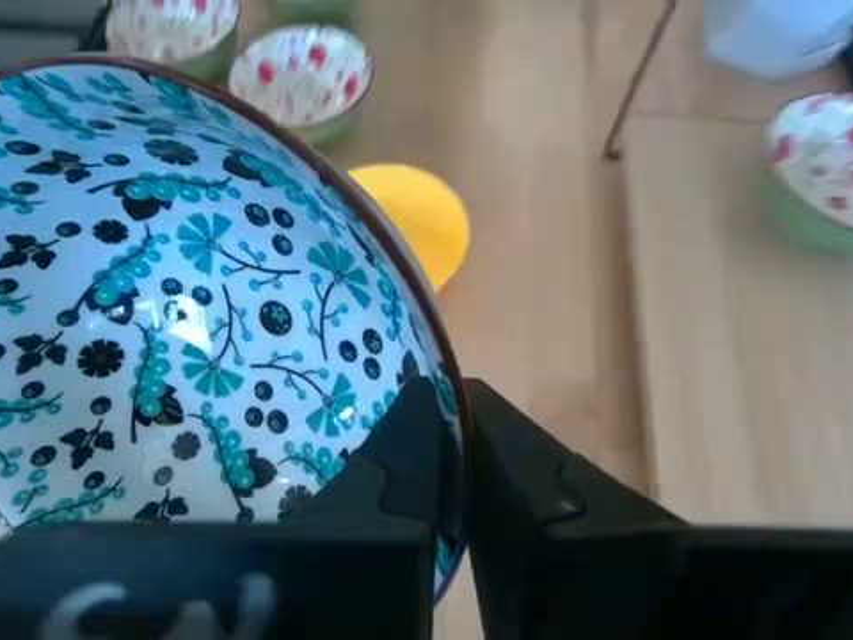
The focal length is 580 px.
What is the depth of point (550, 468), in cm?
7.0
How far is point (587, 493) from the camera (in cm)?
6.4
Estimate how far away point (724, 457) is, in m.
0.356
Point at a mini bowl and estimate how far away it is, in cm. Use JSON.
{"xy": [171, 32], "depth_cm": 52.8}
